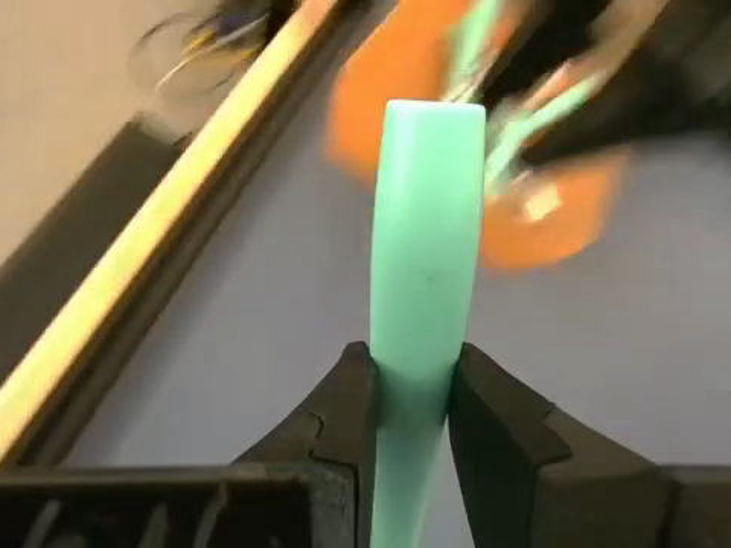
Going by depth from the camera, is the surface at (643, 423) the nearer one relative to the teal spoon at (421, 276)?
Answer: no
